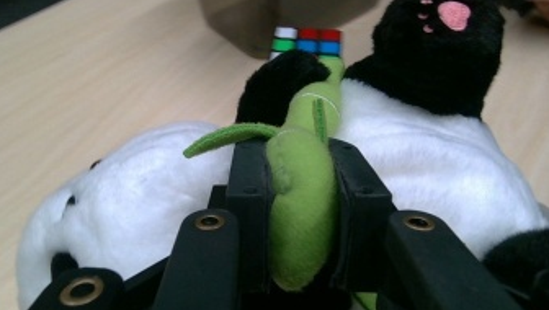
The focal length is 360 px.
deeper object, the spot at pixel column 258, row 172 vs the spot at pixel column 26, row 87 ... the spot at pixel column 26, row 87
the spot at pixel column 319, row 252 camera range ... 7.8 centimeters
estimated 3D distance, the spot at pixel column 258, row 172 to the spot at pixel column 319, row 252 ... 2.3 centimeters
estimated depth of the spot at pixel column 432, row 203 ... 9.3 centimeters
the spot at pixel column 299, row 144 z distance from camera ... 8.8 centimeters
